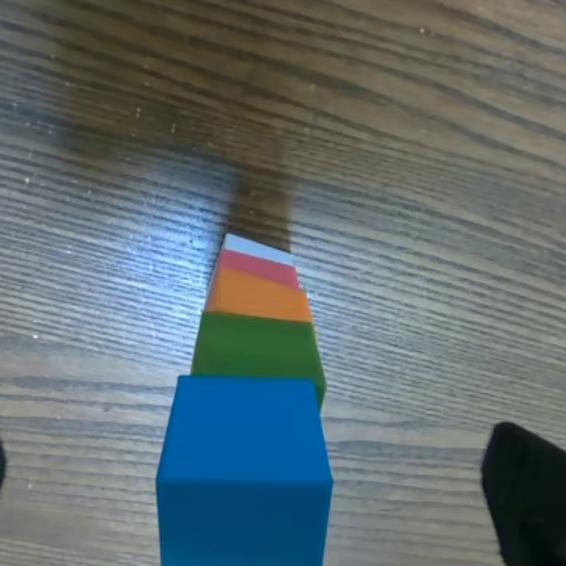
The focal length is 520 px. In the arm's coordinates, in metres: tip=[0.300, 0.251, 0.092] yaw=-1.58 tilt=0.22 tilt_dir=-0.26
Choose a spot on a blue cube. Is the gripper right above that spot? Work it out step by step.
Blue cube: at (242, 456)
Going straight down, the gripper lands at: (245, 440)
Gap right in the image ≈ 0.000 m
Gap up in the image ≈ 0.003 m
Image right, in the arm's axes = (cos(yaw), sin(yaw)) = (cos(-1.58), sin(-1.58)) = (-0.009, -1.000)
Image up, in the arm's axes = (-sin(yaw), cos(yaw)) = (1.000, -0.009)
Move = gap right × image right + gap up × image up = 0.000 × (-0.009, -1.000) + 0.003 × (1.000, -0.009) = (0.003, 0.000) m
Goal = tip + move = (0.300, 0.251) + (0.003, 0.000) = (0.303, 0.251) m
Distance to move = √(0.003² + 0.000²) = 0.003 m
Lined up (within 0.02 m)? 0.003 < 0.02, so yes
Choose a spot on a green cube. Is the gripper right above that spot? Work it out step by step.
Green cube: at (255, 341)
Going straight down, the gripper lands at: (245, 440)
Gap right in the image ≈ 0.002 m
Gap up in the image ≈ 0.010 m
Image right, in the arm's axes = (cos(yaw), sin(yaw)) = (cos(-1.58), sin(-1.58)) = (-0.009, -1.000)
Image up, in the arm's axes = (-sin(yaw), cos(yaw)) = (1.000, -0.009)
Move = gap right × image right + gap up × image up = 0.002 × (-0.009, -1.000) + 0.010 × (1.000, -0.009) = (0.010, -0.002) m
Goal = tip + move = (0.300, 0.251) + (0.010, -0.002) = (0.310, 0.249) m
Distance to move = √(0.010² + (-0.002)²) = 0.010 m
Lined up (within 0.02 m)? 0.010 < 0.02, so yes
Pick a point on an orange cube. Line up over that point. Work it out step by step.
Orange cube: at (255, 294)
Going straight down, the gripper lands at: (245, 440)
Gap right in the image ≈ 0.003 m
Gap up in the image ≈ 0.013 m
Image right, in the arm's axes = (cos(yaw), sin(yaw)) = (cos(-1.58), sin(-1.58)) = (-0.009, -1.000)
Image up, in the arm's axes = (-sin(yaw), cos(yaw)) = (1.000, -0.009)
Move = gap right × image right + gap up × image up = 0.003 × (-0.009, -1.000) + 0.013 × (1.000, -0.009) = (0.013, -0.003) m
Goal = tip + move = (0.300, 0.251) + (0.013, -0.003) = (0.313, 0.248) m
Distance to move = √(0.013² + (-0.003)²) = 0.013 m
Already lined up (within 0.02 m)? 0.013 < 0.02, so yes
